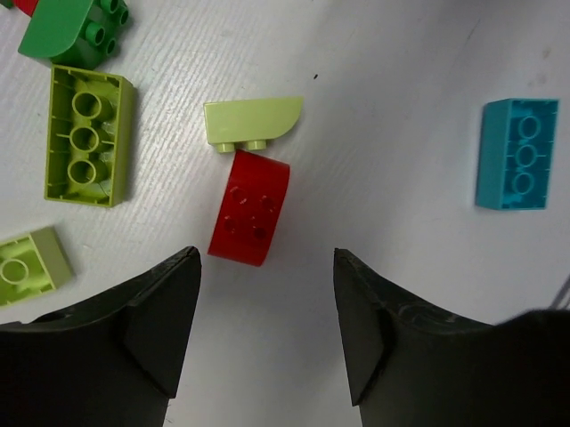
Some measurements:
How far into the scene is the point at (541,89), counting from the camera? 21.8 cm
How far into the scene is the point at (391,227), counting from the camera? 22.0 cm
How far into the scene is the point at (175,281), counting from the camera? 11.4 cm
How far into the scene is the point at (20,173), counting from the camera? 18.5 cm
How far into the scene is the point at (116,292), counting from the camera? 9.4 cm
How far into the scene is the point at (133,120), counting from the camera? 18.9 cm
